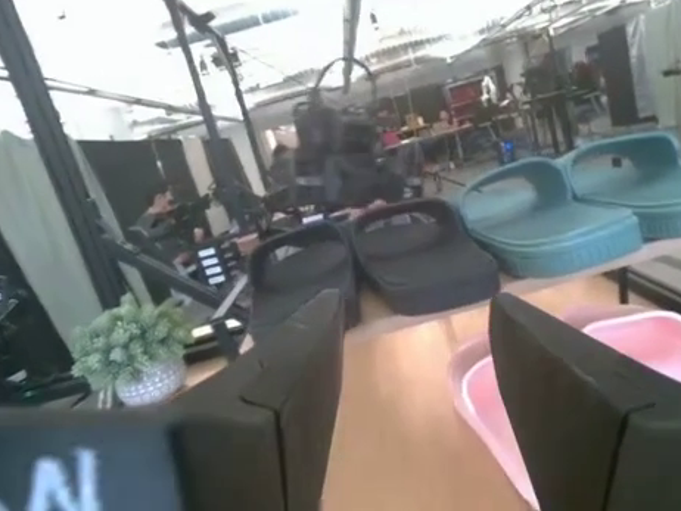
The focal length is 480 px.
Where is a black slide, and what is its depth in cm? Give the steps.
Pixel: (428, 268)
Edge pixels: (364, 272), (472, 242)
Apparent size = √((472 − 364)² + (272 − 242)²) = 112 px
True size ≈ 8.7 cm
Distance = focal length × true size / apparent size = 480 × 8.7 / 112 = 37.3 cm
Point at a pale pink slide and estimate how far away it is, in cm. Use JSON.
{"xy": [650, 335], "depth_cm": 42.6}
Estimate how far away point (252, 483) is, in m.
0.051
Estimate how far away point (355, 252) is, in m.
0.415
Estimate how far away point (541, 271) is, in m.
0.314
